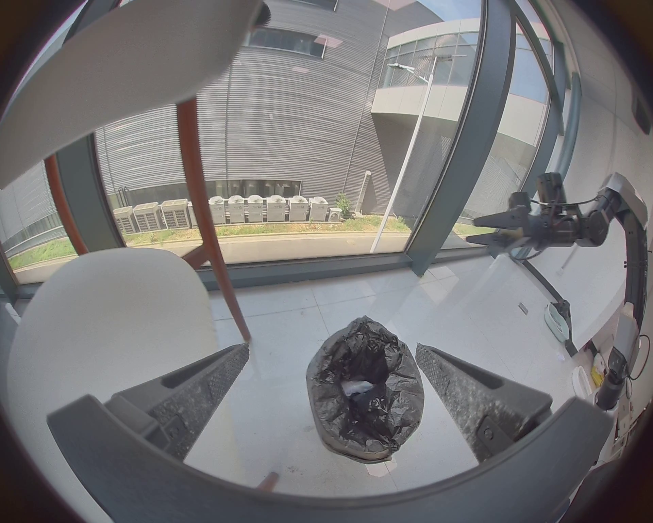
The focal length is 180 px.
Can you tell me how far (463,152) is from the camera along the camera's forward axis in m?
0.620

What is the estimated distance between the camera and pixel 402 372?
1.025 ft

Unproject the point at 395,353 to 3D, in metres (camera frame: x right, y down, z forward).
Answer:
(0.147, 0.197, 0.340)

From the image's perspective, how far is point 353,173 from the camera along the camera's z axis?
0.638 m

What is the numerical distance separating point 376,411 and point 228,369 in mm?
348

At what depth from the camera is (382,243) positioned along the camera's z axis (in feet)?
3.109

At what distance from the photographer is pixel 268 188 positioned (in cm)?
57.3

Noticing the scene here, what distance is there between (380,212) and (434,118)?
1.645 ft

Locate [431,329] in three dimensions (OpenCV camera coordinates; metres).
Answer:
(0.476, 0.306, 0.709)

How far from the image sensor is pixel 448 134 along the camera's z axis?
0.621 m

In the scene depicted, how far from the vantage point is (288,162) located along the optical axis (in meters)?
0.539

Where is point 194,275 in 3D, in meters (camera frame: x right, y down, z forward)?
(-0.171, 0.017, 0.195)

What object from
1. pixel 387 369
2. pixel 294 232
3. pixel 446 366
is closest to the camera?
pixel 446 366

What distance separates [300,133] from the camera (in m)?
0.488

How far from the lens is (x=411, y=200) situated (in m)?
0.822

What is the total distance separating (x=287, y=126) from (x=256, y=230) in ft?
1.272

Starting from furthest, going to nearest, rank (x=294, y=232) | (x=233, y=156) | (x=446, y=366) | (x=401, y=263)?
(x=401, y=263) > (x=294, y=232) > (x=233, y=156) > (x=446, y=366)

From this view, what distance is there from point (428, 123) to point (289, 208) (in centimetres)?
69.4

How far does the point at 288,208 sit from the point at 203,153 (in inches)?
13.87

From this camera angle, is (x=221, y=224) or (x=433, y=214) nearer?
(x=221, y=224)

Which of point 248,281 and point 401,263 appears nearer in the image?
point 248,281

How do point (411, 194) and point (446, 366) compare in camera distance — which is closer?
point (446, 366)

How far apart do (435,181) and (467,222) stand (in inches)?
26.69
